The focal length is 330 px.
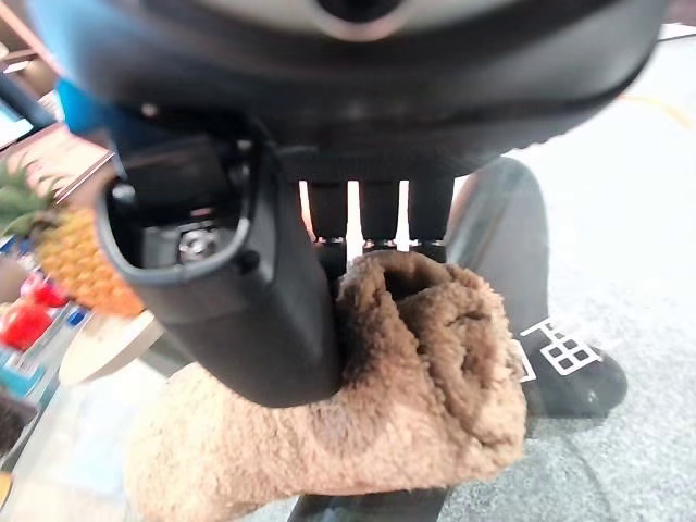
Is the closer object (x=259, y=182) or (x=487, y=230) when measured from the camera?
(x=259, y=182)

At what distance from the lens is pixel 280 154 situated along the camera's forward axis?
70 mm

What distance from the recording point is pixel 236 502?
0.13 metres

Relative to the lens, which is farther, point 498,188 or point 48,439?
point 48,439

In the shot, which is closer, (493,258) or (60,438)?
(493,258)

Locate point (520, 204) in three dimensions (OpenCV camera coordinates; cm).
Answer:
(11.6, -4.3, 21.8)

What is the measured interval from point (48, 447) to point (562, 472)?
0.58m

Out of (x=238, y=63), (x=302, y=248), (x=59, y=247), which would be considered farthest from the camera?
(x=59, y=247)

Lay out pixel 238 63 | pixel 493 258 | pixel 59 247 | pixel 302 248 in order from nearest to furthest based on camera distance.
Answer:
pixel 238 63, pixel 302 248, pixel 493 258, pixel 59 247

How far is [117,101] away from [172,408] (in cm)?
12.8

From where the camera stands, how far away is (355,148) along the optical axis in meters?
0.07

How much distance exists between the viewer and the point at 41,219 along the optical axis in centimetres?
33.9

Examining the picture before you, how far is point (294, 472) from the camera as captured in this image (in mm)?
108

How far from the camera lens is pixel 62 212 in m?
0.35

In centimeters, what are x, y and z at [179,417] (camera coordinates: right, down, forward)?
(-6.8, 6.1, 13.7)

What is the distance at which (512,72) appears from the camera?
4.9 centimetres

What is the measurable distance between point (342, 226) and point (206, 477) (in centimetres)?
11.2

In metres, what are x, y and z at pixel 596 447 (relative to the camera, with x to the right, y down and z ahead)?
(0.297, 0.209, 0.384)

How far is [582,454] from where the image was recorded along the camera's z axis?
387mm

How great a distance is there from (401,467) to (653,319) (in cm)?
54.8

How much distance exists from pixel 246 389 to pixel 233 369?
0.033 ft

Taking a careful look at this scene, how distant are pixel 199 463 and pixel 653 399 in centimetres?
50.3

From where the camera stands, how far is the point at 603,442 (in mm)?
384
